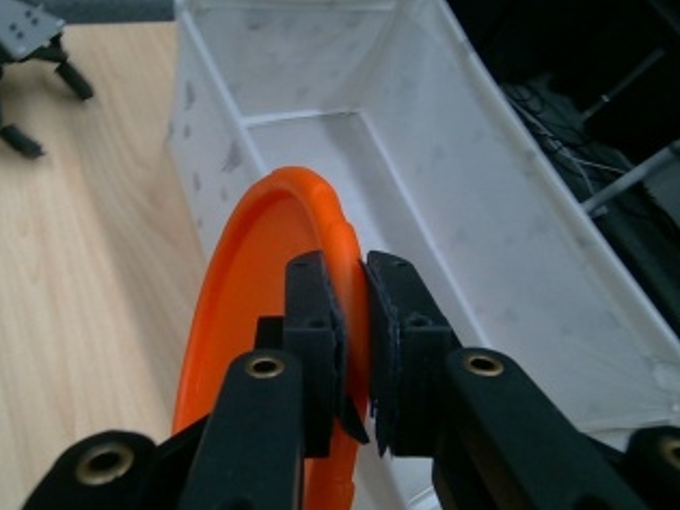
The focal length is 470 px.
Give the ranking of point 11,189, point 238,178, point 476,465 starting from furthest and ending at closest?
point 11,189, point 238,178, point 476,465

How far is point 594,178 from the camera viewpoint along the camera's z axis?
185.9 centimetres

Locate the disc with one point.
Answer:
(255, 290)

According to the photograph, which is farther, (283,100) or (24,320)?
(283,100)

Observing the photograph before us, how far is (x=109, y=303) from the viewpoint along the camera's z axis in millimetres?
417

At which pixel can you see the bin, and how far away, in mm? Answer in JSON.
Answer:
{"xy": [523, 258], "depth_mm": 483}

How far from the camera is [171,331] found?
0.427 metres

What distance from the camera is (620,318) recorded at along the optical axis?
0.415 m

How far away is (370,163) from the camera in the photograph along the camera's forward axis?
0.603 m

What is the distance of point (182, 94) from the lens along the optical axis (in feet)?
1.320

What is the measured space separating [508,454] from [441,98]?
1.676ft

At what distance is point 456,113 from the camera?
0.507 metres

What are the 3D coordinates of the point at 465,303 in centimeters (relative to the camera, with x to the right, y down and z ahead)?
(14.5, 5.7, 55.8)

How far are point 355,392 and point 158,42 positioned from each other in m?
0.613

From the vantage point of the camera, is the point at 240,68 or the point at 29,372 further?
the point at 240,68

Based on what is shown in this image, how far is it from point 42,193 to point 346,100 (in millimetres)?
374

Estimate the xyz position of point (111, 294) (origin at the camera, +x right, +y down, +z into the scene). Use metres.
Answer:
(-0.212, 0.037, 0.420)

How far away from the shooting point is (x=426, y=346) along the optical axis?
78 mm
